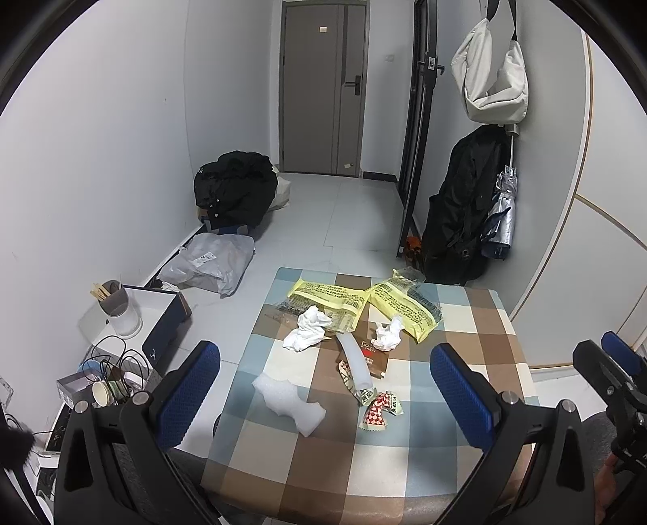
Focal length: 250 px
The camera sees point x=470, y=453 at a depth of 0.198 meters.
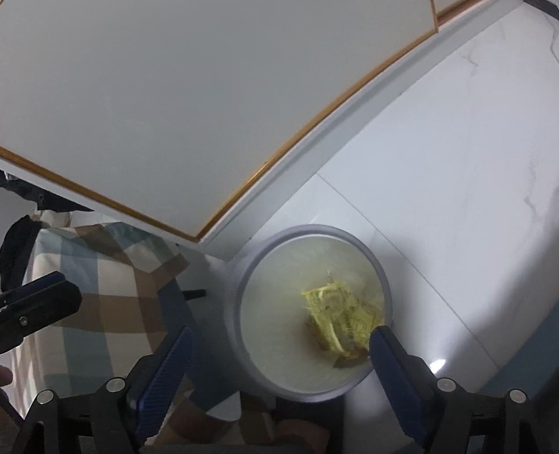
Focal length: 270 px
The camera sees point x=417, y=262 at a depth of 0.438 meters.
